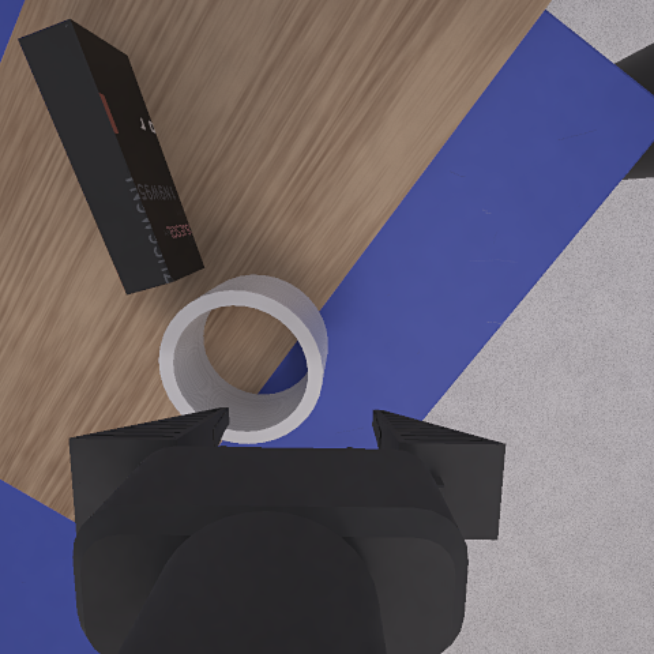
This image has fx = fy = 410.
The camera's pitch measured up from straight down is 17°.
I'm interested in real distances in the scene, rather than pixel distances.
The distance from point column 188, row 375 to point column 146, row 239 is 85 mm.
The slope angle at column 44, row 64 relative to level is 0°.
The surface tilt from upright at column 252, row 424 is 1°.
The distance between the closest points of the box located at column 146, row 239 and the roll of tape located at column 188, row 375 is 14 mm.
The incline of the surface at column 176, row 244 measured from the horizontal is 90°.
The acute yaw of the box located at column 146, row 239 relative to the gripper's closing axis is 73°.
